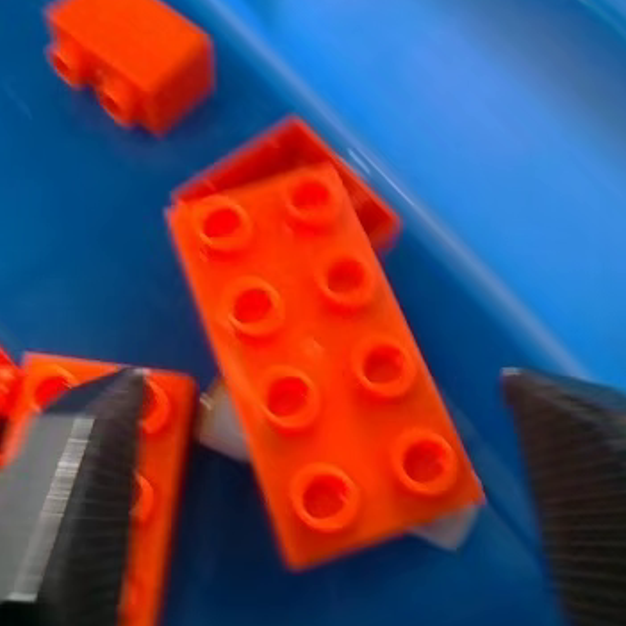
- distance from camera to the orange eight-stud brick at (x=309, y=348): 11.0 cm
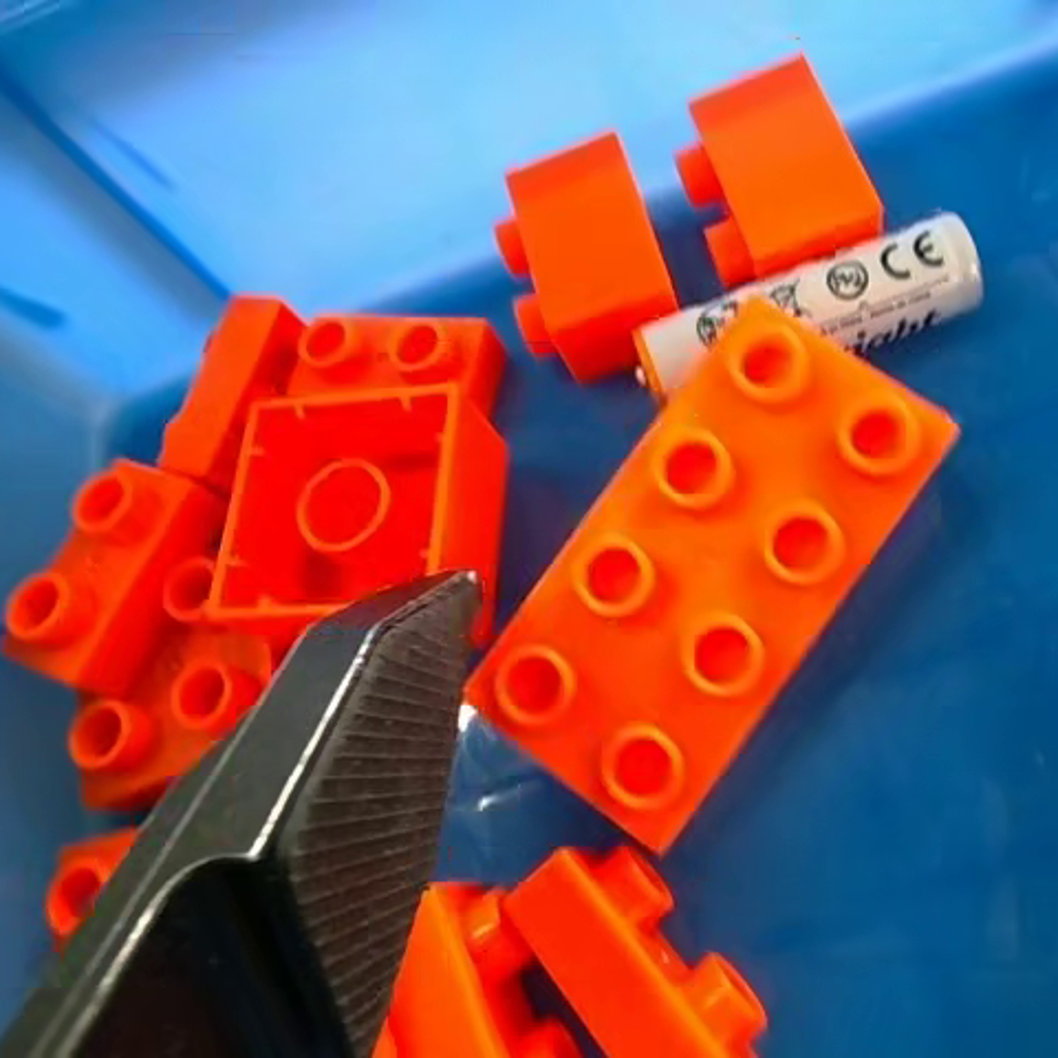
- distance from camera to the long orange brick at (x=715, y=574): 10.5 cm
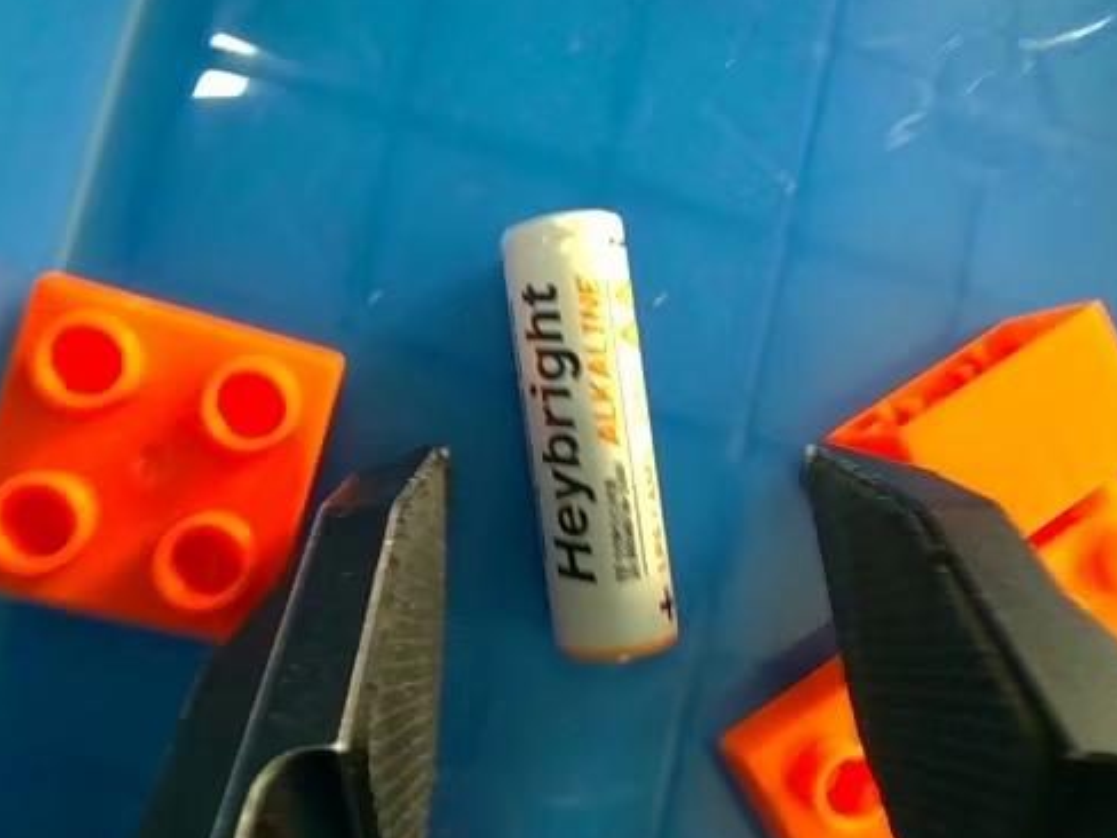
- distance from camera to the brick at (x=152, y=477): 8.8 cm
